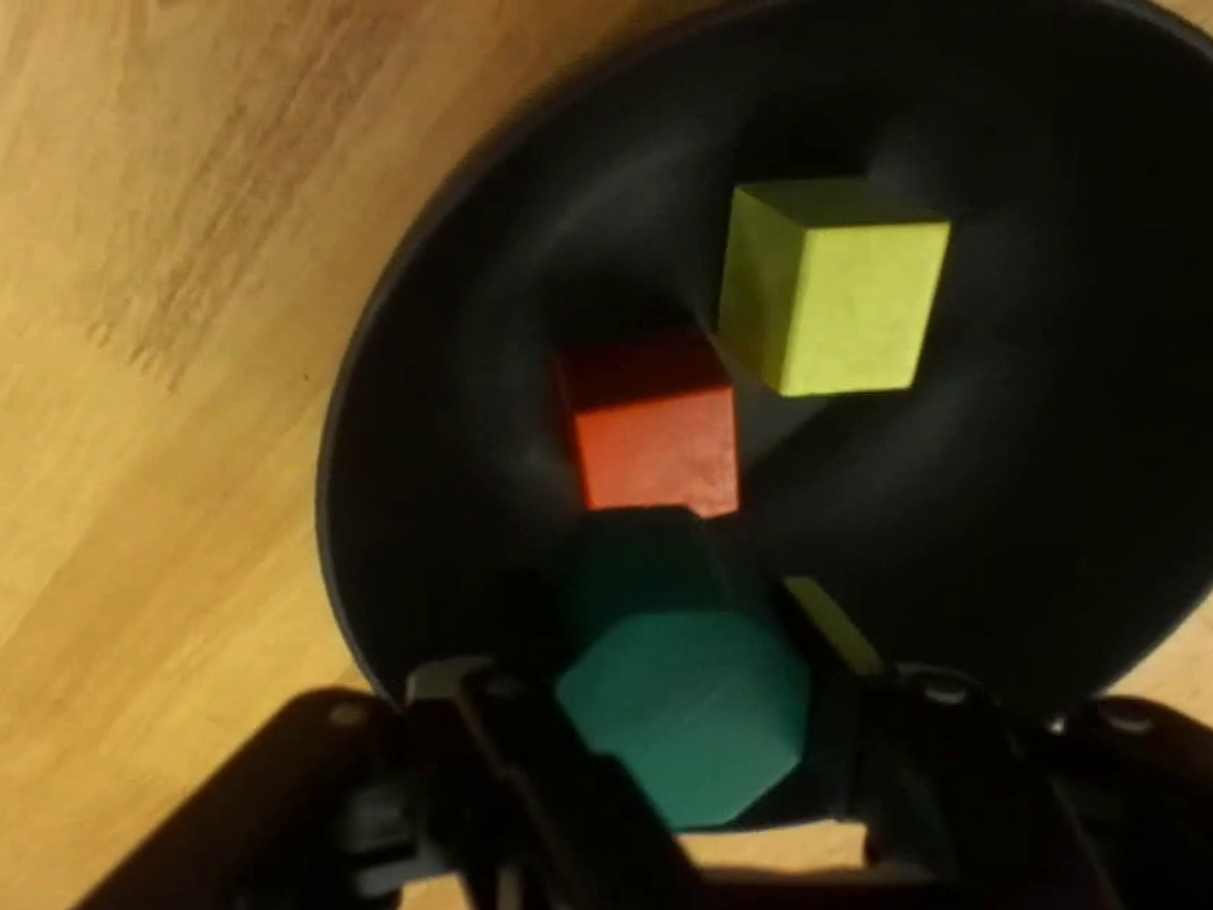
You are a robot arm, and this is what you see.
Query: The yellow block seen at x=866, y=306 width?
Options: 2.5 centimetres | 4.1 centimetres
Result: 4.1 centimetres
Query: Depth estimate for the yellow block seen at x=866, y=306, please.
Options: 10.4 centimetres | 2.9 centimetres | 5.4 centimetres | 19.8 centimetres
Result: 19.8 centimetres
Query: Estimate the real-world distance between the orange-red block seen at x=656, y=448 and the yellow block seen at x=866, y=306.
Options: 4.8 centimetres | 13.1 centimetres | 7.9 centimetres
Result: 4.8 centimetres
